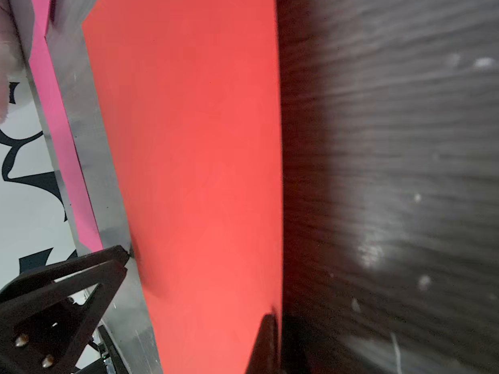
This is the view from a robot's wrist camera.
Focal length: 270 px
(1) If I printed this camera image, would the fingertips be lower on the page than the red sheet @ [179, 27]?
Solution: Yes.
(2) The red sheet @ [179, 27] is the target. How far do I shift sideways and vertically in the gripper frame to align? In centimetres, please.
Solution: Go 3.8 centimetres to the left and 8.9 centimetres up.
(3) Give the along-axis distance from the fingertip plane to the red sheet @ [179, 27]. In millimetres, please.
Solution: 42 millimetres in the pointing direction.
